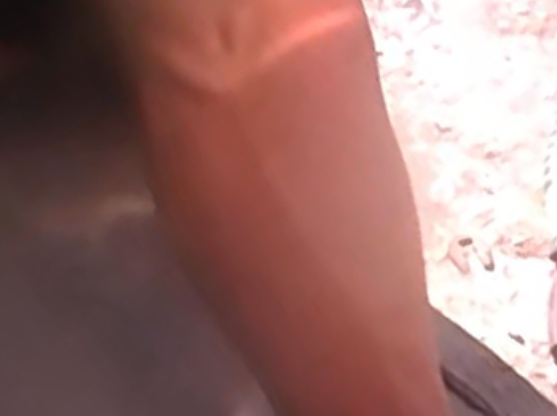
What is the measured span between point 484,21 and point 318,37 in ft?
1.314

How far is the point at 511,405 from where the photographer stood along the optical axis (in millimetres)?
539

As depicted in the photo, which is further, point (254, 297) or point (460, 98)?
point (460, 98)

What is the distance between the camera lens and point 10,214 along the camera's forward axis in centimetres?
62.0

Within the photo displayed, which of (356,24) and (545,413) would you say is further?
(545,413)

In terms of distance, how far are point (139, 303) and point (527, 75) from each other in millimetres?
296

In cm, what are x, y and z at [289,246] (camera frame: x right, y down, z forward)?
(0.4, 1.3, 35.6)

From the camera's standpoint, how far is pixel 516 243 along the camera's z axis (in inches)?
23.81

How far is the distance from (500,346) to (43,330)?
247 millimetres

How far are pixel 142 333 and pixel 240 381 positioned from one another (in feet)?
0.207

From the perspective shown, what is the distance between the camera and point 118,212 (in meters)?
0.615

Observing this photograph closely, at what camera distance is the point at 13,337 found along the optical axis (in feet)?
1.876

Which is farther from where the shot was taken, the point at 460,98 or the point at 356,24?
the point at 460,98

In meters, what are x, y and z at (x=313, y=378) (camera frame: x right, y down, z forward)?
(0.012, 0.059, 0.364)

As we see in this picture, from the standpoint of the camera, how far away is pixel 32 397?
0.549m

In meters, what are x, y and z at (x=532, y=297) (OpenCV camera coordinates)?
(0.138, 0.049, 0.577)

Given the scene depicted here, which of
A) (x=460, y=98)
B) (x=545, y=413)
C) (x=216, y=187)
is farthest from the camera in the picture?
(x=460, y=98)

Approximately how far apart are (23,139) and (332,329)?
0.324m

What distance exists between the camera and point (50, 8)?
0.554 meters

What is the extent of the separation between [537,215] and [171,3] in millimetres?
330

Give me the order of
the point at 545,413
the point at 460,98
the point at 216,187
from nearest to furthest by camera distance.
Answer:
the point at 216,187 → the point at 545,413 → the point at 460,98

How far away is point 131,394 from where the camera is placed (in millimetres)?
553

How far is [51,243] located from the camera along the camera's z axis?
0.610 m
